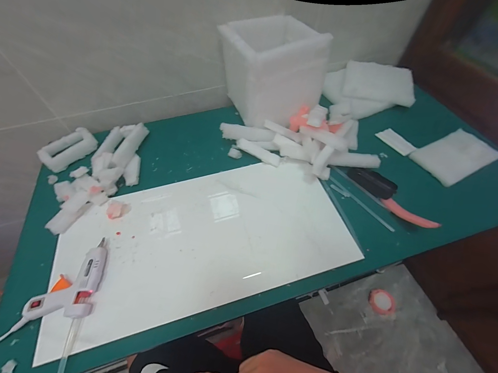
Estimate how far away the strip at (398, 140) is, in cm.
63.3
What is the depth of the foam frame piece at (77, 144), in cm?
62.1
